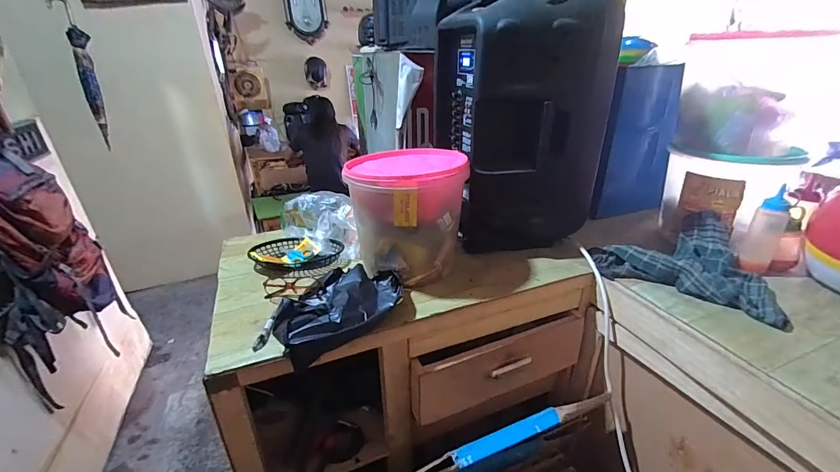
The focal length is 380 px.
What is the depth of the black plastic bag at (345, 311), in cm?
68.4
